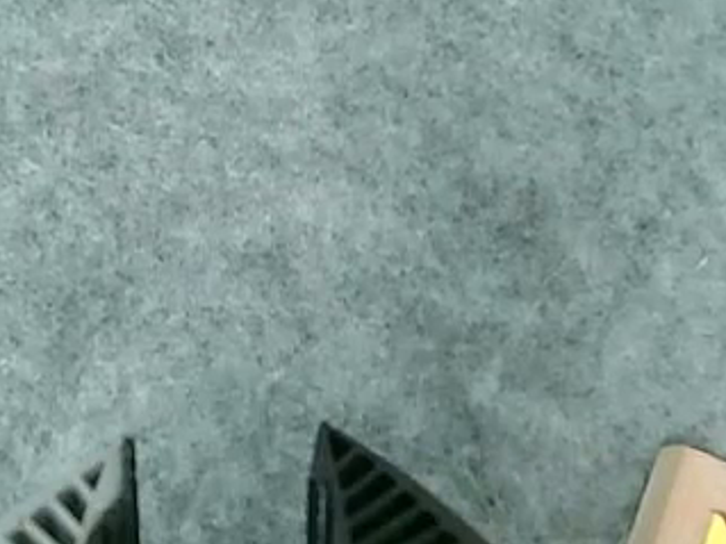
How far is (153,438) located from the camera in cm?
18.1

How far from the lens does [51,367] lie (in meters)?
0.178

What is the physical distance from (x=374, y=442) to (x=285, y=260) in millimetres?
39

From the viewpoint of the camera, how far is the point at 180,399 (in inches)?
7.27

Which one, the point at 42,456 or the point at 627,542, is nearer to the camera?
the point at 42,456

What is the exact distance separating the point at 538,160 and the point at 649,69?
0.036m

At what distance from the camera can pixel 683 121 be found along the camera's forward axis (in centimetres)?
23.6

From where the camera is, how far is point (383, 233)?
0.207m

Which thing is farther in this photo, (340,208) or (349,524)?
(340,208)

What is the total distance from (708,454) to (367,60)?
0.349 feet

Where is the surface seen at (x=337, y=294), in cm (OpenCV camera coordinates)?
(-0.5, 0.4, 20.0)

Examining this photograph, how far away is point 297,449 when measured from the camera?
19.0 cm

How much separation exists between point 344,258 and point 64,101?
0.061m

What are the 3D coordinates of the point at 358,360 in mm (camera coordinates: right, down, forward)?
(-1, 17, 198)

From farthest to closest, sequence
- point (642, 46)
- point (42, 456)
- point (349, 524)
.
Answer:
point (642, 46) → point (42, 456) → point (349, 524)

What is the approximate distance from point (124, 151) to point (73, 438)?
0.055m

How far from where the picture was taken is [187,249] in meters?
0.192

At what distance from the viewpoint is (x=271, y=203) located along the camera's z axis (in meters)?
0.201

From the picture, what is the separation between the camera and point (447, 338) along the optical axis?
0.205m

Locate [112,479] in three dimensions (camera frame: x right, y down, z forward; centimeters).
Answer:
(-2.9, 2.4, 11.7)

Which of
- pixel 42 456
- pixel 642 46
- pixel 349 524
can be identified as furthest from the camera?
pixel 642 46

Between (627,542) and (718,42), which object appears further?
(718,42)

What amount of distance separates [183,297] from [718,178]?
12.1 cm
